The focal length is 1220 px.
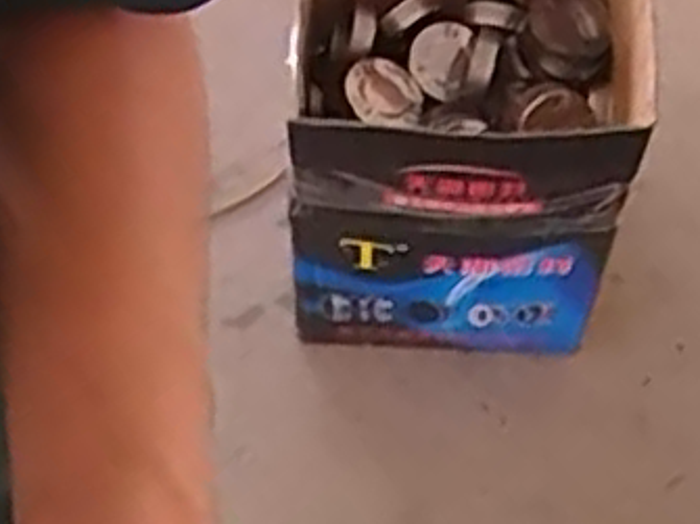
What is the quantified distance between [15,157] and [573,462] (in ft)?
4.145

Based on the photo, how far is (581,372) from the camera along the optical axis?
1.645m

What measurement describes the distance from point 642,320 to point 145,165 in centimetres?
141.7

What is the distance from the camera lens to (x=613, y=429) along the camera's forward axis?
1590mm

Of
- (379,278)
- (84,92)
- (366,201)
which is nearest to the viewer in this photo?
(84,92)

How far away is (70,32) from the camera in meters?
0.403

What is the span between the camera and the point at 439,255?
55.66 inches

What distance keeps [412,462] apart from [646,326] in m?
0.401

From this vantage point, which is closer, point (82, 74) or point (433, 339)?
point (82, 74)

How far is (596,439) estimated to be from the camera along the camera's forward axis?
1576 millimetres

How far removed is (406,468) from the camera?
5.064 ft

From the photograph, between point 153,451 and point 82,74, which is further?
point 82,74

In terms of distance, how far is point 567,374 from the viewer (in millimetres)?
1634

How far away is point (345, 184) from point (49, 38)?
89.7cm

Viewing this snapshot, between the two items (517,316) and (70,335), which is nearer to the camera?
(70,335)

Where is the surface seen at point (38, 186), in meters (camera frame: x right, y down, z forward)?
(-0.096, -0.023, 0.379)

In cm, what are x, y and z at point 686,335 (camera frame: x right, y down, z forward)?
(47.6, 10.4, 170.1)

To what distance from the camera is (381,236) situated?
1393mm

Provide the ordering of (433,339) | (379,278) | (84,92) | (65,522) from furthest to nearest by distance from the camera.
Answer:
(433,339), (379,278), (84,92), (65,522)

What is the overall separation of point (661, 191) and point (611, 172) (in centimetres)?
65.8

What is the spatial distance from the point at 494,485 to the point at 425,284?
27.7 cm

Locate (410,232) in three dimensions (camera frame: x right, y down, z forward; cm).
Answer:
(6.9, -3.3, 138.1)

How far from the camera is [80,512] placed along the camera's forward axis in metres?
0.311
